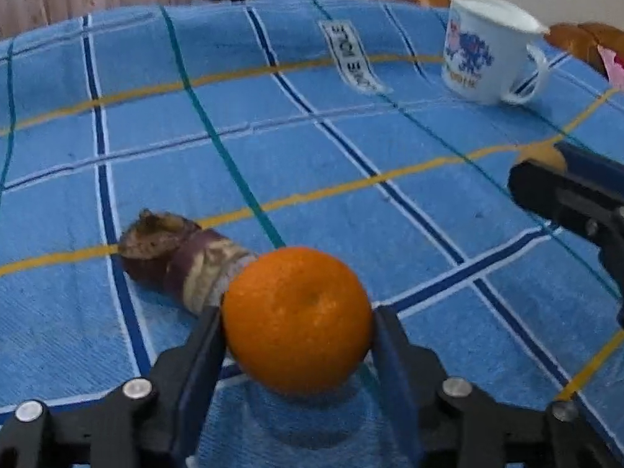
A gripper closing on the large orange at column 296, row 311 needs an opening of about 0.043 meters.
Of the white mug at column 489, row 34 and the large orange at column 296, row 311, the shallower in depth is the large orange.
